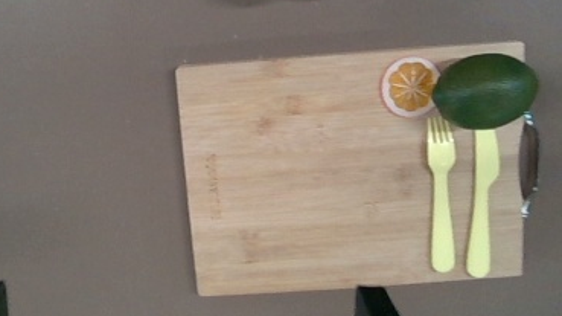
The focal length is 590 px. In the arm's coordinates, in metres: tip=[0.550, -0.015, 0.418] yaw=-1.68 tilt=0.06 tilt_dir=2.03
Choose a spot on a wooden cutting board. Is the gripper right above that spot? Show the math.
Wooden cutting board: pixel (308, 180)
Going straight down, the gripper lands at: (230, 84)
Offset right in the image ≈ 0.075 m
Offset up in the image ≈ -0.096 m
Image right, in the arm's axes = (cos(yaw), sin(yaw)) = (cos(-1.68), sin(-1.68)) = (-0.109, -0.994)
Image up, in the arm's axes = (-sin(yaw), cos(yaw)) = (0.994, -0.109)
Move = offset right · image right + offset up · image up = 0.075 · (-0.109, -0.994) + (-0.096) · (0.994, -0.109) = (-0.104, -0.064) m
Target = tip + move = (0.550, -0.015) + (-0.104, -0.064) = (0.446, -0.079) m
Distance to move = √((-0.104)² + (-0.064)²) = 0.122 m
Lined up (within 0.02 m)? 0.122 ≥ 0.02, so no
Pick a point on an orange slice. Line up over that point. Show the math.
Orange slice: pixel (410, 78)
Going straight down, the gripper lands at: (230, 84)
Offset right in the image ≈ 0.169 m
Offset up in the image ≈ 0.005 m
Image right, in the arm's axes = (cos(yaw), sin(yaw)) = (cos(-1.68), sin(-1.68)) = (-0.109, -0.994)
Image up, in the arm's axes = (-sin(yaw), cos(yaw)) = (0.994, -0.109)
Move = offset right · image right + offset up · image up = 0.169 · (-0.109, -0.994) + 0.005 · (0.994, -0.109) = (-0.013, -0.169) m
Target = tip + move = (0.550, -0.015) + (-0.013, -0.169) = (0.537, -0.184) m
Distance to move = √((-0.013)² + (-0.169)²) = 0.169 m
Already lined up (within 0.02 m)? 0.169 ≥ 0.02, so no
